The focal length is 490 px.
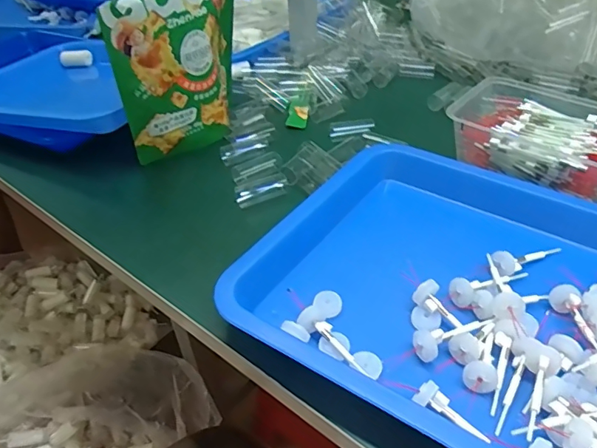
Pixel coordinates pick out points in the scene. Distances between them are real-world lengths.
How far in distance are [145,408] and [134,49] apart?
0.467m

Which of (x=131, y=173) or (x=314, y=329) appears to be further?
(x=131, y=173)

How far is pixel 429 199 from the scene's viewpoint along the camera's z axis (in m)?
0.504

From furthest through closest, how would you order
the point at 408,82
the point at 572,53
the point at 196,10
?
the point at 408,82
the point at 572,53
the point at 196,10

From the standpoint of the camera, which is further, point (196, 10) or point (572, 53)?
point (572, 53)

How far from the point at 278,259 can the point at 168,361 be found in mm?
355

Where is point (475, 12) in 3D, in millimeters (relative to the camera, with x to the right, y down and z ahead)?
(241, -287, 658)

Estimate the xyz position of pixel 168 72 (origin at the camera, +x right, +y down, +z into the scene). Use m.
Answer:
(-0.125, -0.147, 0.481)

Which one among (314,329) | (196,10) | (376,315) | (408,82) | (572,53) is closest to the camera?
(314,329)

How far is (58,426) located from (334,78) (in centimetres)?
61.7

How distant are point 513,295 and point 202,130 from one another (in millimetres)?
364

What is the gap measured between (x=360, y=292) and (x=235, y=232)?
0.418 feet

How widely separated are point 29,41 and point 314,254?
2.116 feet

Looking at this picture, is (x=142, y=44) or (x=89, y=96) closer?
(x=142, y=44)

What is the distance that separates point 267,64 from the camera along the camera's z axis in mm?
694

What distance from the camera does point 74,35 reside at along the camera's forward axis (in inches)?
32.18

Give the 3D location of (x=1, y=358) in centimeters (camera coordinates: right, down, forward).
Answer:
(-46.9, 21.3, 78.6)

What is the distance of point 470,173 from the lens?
1.497 feet

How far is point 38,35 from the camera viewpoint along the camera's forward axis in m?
0.794

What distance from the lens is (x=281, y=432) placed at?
1.013 m

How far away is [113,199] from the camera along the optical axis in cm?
49.2

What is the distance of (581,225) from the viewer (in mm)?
428

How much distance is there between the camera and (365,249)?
451mm
